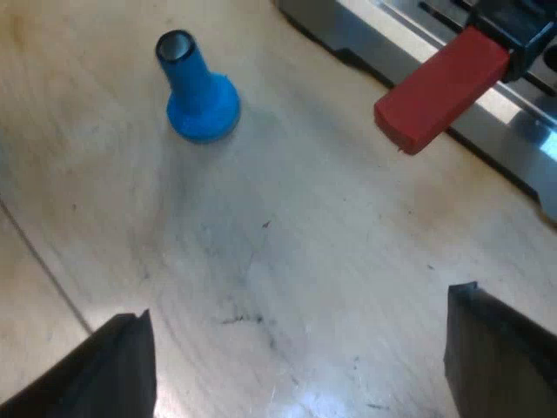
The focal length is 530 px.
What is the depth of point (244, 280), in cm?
32.9
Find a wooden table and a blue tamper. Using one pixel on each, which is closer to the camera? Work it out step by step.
Wooden table: pixel (287, 392), depth ≈ 30.1 cm
Blue tamper: pixel (201, 91), depth ≈ 34.0 cm
Comparison: 30.1 < 34.0
Closer: wooden table
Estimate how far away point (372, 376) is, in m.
0.30
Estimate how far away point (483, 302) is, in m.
0.10
